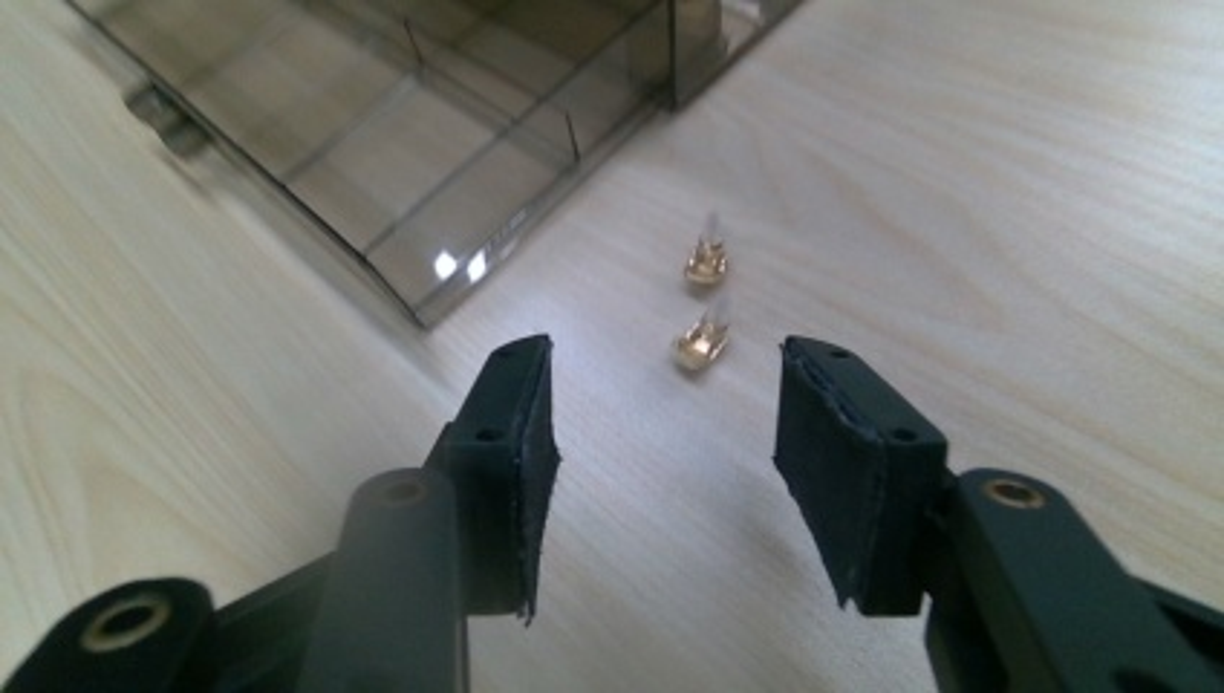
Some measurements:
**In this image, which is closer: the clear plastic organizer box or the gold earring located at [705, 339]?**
gold earring

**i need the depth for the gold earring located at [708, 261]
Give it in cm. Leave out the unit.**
16.0

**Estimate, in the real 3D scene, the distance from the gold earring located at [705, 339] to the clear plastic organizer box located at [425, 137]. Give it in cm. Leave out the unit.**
11.3

